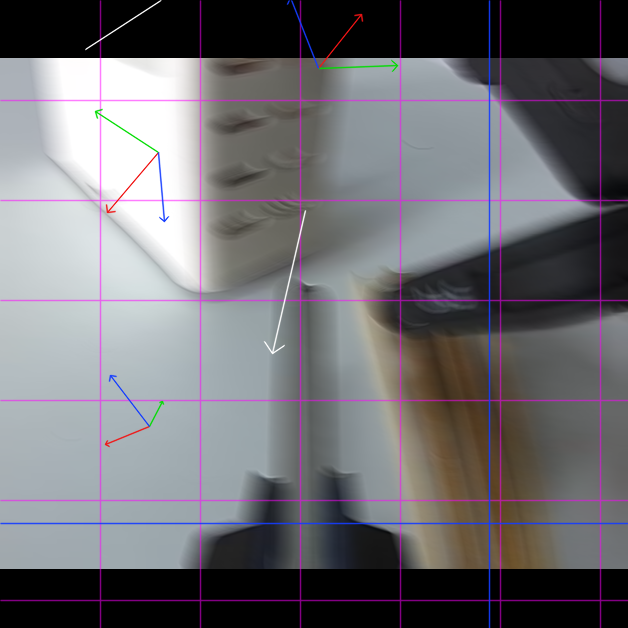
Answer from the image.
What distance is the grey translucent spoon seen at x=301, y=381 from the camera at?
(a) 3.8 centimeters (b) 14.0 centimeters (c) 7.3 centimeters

(b)

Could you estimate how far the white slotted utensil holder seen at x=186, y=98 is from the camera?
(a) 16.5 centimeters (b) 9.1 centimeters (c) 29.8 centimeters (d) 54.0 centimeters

(a)

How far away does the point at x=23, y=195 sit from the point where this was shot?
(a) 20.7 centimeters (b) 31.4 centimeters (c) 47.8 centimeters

(b)

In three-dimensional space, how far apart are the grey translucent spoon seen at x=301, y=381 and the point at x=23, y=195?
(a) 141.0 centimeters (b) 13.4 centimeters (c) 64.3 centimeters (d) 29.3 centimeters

(d)

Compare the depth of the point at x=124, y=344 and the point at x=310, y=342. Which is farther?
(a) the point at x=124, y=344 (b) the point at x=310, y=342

(a)

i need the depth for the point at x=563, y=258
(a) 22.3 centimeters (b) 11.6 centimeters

(b)

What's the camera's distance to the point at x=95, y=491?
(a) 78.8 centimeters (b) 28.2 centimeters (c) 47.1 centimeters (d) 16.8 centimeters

(d)

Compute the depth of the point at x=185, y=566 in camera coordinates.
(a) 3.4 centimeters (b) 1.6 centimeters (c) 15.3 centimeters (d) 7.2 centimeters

(c)

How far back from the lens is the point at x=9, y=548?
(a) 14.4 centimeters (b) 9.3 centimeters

(a)

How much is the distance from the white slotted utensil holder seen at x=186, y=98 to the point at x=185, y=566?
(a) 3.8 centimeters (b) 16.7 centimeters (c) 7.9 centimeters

(b)

